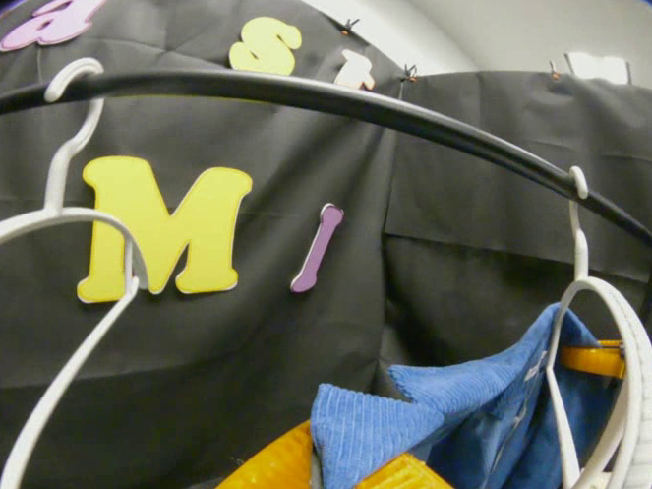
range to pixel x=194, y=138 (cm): 52.5
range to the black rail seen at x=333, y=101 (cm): 12.5
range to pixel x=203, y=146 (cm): 54.1
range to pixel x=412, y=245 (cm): 98.5
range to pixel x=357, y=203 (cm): 88.9
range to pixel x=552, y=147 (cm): 63.7
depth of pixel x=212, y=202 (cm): 56.3
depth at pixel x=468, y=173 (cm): 85.2
